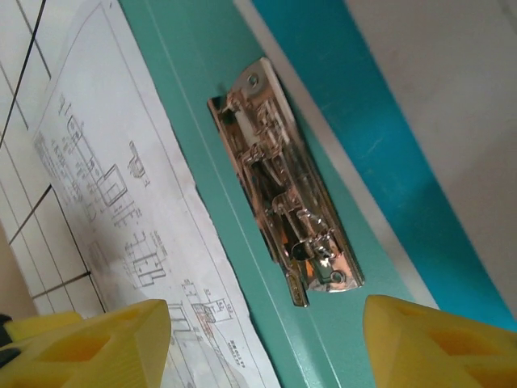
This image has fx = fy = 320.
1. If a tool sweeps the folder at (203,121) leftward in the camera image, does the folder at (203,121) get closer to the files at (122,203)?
yes
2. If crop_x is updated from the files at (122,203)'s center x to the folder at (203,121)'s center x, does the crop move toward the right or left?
right
